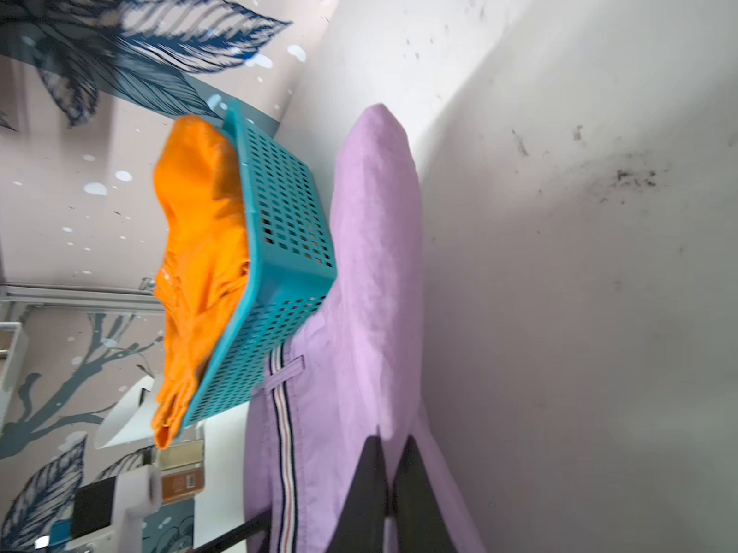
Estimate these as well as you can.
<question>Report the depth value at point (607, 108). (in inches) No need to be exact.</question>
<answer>6 inches</answer>
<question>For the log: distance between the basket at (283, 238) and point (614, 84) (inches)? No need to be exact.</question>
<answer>10 inches</answer>
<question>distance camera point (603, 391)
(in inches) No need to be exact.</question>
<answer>6 inches</answer>
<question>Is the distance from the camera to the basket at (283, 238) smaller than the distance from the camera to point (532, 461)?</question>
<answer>nope</answer>
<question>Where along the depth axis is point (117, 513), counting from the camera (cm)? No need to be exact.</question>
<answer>23 centimetres</answer>
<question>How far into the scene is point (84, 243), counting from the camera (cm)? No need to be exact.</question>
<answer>69 centimetres</answer>
